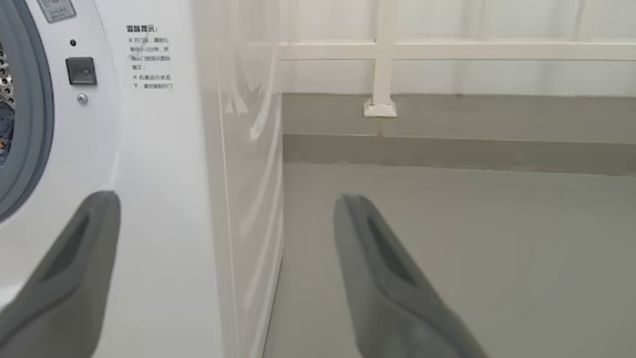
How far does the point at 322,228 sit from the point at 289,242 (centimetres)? 7.9
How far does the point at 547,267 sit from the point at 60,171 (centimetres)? 84.0
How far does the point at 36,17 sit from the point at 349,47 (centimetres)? 109.4
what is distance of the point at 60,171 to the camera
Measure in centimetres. 44.5
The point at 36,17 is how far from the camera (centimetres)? 38.1
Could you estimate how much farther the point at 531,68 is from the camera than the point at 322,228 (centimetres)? 37.9
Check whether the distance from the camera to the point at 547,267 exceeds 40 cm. yes
